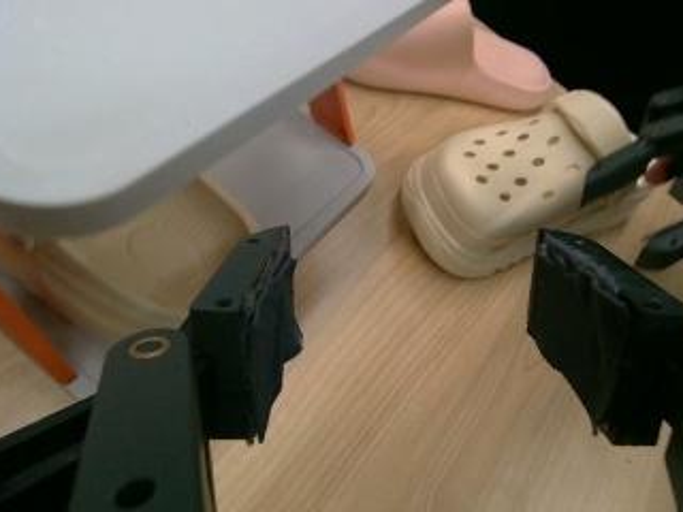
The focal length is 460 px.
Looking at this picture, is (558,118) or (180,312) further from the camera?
(558,118)

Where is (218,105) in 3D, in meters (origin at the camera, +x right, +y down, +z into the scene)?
(-0.030, -0.037, 0.115)

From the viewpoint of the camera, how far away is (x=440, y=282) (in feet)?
1.063

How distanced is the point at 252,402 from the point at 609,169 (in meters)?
0.220

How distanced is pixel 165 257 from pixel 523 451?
0.770 ft

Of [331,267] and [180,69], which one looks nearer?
[180,69]

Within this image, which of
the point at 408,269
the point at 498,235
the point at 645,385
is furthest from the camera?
the point at 408,269

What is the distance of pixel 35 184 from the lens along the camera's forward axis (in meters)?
0.091

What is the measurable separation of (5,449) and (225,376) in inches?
1.16

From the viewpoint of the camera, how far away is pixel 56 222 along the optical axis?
0.094m

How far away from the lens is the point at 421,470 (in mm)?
253

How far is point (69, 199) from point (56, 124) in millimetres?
23

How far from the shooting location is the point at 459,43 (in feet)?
1.313

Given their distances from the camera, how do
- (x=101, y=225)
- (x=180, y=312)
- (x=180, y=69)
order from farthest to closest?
(x=180, y=312), (x=180, y=69), (x=101, y=225)

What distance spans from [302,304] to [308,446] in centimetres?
8.2

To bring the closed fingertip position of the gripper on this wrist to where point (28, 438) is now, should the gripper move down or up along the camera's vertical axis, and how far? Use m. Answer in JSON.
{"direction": "down", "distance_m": 0.023}

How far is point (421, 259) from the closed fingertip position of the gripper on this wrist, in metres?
0.224

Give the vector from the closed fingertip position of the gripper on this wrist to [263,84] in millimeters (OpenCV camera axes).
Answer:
(-37, -47, 13)

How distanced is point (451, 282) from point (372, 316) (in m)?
0.069

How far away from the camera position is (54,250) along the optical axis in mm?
196

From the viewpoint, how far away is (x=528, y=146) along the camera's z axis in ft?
1.052

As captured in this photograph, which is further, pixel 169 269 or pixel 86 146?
pixel 169 269

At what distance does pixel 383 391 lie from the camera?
271 mm

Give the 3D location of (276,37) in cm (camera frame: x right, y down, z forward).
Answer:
(-1.9, -6.5, 13.9)

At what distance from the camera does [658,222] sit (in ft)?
1.436

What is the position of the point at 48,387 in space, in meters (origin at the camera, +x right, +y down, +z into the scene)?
(-0.138, 0.062, 0.226)

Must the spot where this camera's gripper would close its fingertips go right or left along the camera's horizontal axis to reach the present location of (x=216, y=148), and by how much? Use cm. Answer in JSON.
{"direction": "left", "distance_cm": 4.7}
